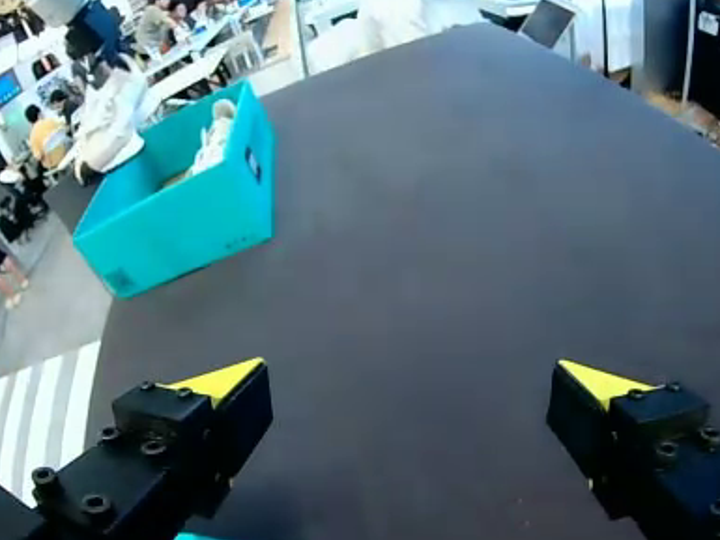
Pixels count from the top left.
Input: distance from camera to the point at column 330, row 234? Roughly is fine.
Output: 52 cm.
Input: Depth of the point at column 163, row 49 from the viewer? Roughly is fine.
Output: 311 cm.
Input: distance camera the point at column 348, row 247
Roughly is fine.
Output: 49 cm.
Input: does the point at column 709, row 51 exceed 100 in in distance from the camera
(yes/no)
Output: No.
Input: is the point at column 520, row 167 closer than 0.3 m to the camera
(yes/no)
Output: No.
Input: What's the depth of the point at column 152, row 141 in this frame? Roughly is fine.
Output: 76 cm.
